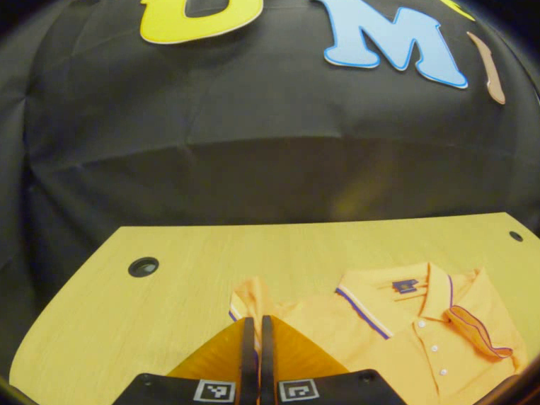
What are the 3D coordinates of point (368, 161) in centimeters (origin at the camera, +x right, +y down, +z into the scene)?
(20.4, -9.8, 43.3)

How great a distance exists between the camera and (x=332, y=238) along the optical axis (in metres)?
0.400

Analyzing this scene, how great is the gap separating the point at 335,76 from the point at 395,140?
195 millimetres

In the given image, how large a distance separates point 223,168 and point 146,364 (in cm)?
40.5

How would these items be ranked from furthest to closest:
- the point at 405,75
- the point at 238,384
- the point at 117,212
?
the point at 117,212 → the point at 405,75 → the point at 238,384

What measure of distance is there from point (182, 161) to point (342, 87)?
0.378 m

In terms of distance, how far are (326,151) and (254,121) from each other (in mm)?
155

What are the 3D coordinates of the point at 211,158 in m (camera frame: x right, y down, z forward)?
(-0.119, -0.104, 0.444)

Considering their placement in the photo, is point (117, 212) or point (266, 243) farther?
point (117, 212)

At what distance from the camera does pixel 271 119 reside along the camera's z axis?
0.416 metres

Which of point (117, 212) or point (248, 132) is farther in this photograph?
point (117, 212)

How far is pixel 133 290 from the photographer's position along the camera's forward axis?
267 millimetres

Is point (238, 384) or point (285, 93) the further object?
point (285, 93)

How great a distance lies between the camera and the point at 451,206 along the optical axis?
1.514 feet

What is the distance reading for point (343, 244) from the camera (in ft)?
1.244

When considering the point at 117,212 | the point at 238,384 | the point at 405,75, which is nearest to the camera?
the point at 238,384

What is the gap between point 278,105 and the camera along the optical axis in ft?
1.343

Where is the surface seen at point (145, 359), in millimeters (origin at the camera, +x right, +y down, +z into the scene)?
(-133, 191, 160)

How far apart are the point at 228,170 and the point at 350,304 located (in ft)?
1.164

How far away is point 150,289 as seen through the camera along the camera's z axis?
10.79 inches

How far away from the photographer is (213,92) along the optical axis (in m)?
0.405

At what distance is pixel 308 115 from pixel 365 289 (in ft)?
1.175

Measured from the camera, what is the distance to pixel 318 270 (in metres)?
0.317
